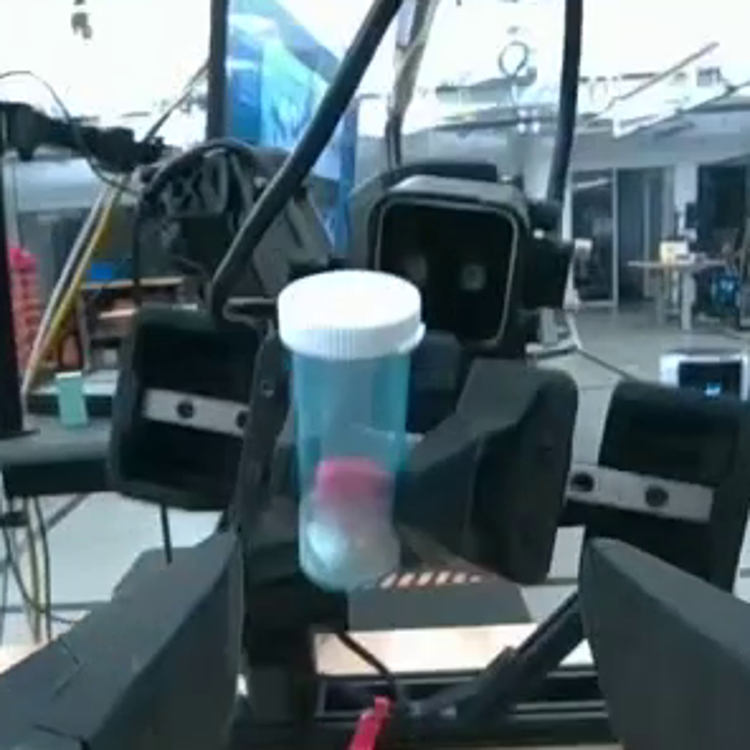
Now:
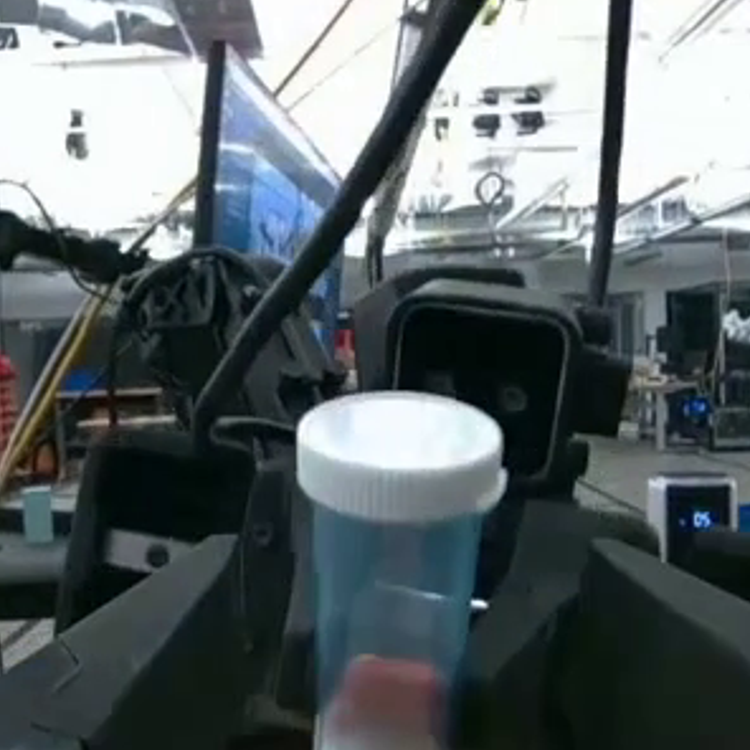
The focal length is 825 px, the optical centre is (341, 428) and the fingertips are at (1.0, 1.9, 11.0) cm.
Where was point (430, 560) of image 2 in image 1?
[377, 390]
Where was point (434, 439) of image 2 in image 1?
[375, 302]
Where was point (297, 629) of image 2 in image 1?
[285, 444]
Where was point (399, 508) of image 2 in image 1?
[347, 350]
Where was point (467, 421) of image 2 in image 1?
[398, 289]
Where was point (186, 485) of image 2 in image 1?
[206, 354]
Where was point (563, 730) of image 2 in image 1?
[491, 530]
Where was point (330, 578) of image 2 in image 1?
[304, 404]
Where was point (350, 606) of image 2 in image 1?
[320, 425]
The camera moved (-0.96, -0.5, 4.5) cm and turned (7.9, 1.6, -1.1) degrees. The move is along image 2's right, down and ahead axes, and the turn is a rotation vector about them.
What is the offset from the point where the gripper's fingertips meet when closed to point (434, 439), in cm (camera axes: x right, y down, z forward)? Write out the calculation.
In image 1: (375, 302)
Lens distortion: small
Without the rotation = (375, 302) rotated by (-7.9, -1.6, 1.1) degrees = (353, 417)
Shift in x = 353 - 434 = -81 px
Pixels from centre = 353 - 341 = 12 px
Depth = (focal length * move right - pixels from centre * move ahead) / shift = (825 * (-0.96) - 12 * 4.5) / (-81) = (-792 - 54) / (-81) = -846 / (-81) = 10.4 cm
Right of the camera = (x - centre x) * depth / focal length = (434 - 341) * 10.4 / 825 = 1.2 cm
Down from the camera = (y - centre y) * depth / focal length = (439 - 428) * 10.4 / 825 = 0.1 cm
From the fingertips = (right, down, depth) - fingertips = (1.2, 0.1, 10.4) - (1.0, 1.9, 11.0) = (0.2, -1.8, -0.6) cm
If I closed now, would that point be between the fingertips? no
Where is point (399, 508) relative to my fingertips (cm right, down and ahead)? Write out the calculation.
In image 1: (347, 350)
Lens distortion: small
Without the rotation = (347, 350) rotated by (-7.9, -1.6, 1.1) degrees = (324, 464)
Shift in x = 324 - 399 = -75 px
Pixels from centre = 324 - 341 = -17 px
Depth = (focal length * move right - pixels from centre * move ahead) / shift = (825 * (-0.96) - (-17) * 4.5) / (-75) = (-792 - (-76.5)) / (-75) = -715.5 / (-75) = 9.5 cm
Right of the camera = (x - centre x) * depth / focal length = (399 - 341) * 9.5 / 825 = 0.7 cm
Down from the camera = (y - centre y) * depth / focal length = (508 - 428) * 9.5 / 825 = 0.9 cm
From the fingertips = (right, down, depth) - fingertips = (0.7, 0.9, 9.5) - (1.0, 1.9, 11.0) = (-0.3, -1.0, -1.5) cm
If I closed now, would that point be between the fingertips? maybe
